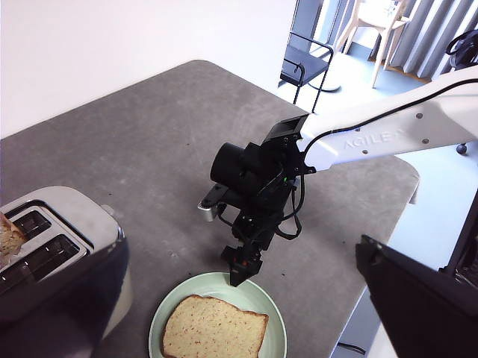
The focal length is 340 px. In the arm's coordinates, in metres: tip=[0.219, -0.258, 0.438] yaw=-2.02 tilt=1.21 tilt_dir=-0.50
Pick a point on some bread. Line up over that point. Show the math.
Bread: pixel (213, 328)
Spot straight below the gripper: below the image
Gap right in the image: about 0.004 m
Gap up in the image: about 0.163 m
Image right, in the arm's axes = (cos(yaw), sin(yaw)) = (cos(-2.02), sin(-2.02)) = (-0.434, -0.901)
Image up, in the arm's axes = (-sin(yaw), cos(yaw)) = (0.901, -0.434)
Move = gap right * image right + gap up * image up = 0.004 * (-0.434, -0.901) + 0.163 * (0.901, -0.434) = (0.145, -0.074) m
Goal = tip + move = (0.219, -0.258) + (0.145, -0.074) = (0.364, -0.332) m
Distance to move = sqrt(0.145^2 + (-0.074)^2) = 0.163 m
Lined up to begin with (within 0.02 m)? 0.163 >= 0.02, so no
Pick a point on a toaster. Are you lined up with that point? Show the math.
Toaster: pixel (52, 231)
Spot straight below the gripper: below the image
Gap right in the image: about -0.201 m
Gap up in the image: about 0.192 m
Image right, in the arm's axes = (cos(yaw), sin(yaw)) = (cos(-2.02), sin(-2.02)) = (-0.434, -0.901)
Image up, in the arm's axes = (-sin(yaw), cos(yaw)) = (0.901, -0.434)
Move = gap right * image right + gap up * image up = -0.201 * (-0.434, -0.901) + 0.192 * (0.901, -0.434) = (0.260, 0.098) m
Goal = tip + move = (0.219, -0.258) + (0.260, 0.098) = (0.479, -0.160) m
Distance to move = sqrt(0.260^2 + 0.098^2) = 0.278 m
Lined up (within 0.02 m)? 0.278 >= 0.02, so no
